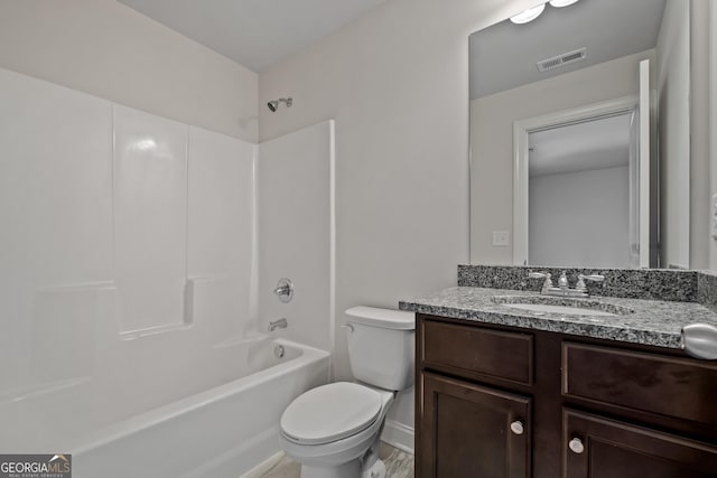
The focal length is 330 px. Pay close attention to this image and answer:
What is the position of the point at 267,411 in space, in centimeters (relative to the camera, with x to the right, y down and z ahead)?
(-46, 88, 166)

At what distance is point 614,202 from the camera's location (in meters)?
1.26

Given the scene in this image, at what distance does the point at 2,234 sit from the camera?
1.48 meters

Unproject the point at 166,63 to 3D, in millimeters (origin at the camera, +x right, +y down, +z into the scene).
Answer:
(-1259, -1153, 2143)

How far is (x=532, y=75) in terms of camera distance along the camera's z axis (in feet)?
4.75

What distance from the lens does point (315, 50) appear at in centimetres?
225

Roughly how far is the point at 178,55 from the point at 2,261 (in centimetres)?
157

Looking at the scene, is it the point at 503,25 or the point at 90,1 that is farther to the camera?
the point at 90,1

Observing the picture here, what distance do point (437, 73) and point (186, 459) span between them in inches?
83.2

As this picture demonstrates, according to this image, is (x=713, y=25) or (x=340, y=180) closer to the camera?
(x=713, y=25)

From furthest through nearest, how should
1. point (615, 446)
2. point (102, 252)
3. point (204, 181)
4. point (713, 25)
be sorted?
point (204, 181)
point (102, 252)
point (713, 25)
point (615, 446)

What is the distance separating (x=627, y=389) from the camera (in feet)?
2.50

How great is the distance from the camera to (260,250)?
8.38ft

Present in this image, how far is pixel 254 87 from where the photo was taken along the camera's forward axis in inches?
105

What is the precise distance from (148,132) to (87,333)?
1.17 metres

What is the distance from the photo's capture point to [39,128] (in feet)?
5.20

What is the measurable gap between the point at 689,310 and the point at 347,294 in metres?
1.51

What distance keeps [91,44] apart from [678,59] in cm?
273

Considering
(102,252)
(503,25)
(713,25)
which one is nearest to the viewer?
(713,25)

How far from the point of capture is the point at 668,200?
117 centimetres

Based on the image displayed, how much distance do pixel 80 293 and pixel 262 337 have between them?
3.73ft

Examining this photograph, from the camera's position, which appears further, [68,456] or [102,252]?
[102,252]

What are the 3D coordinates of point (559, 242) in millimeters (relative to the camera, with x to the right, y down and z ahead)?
(834, 14, 1355)
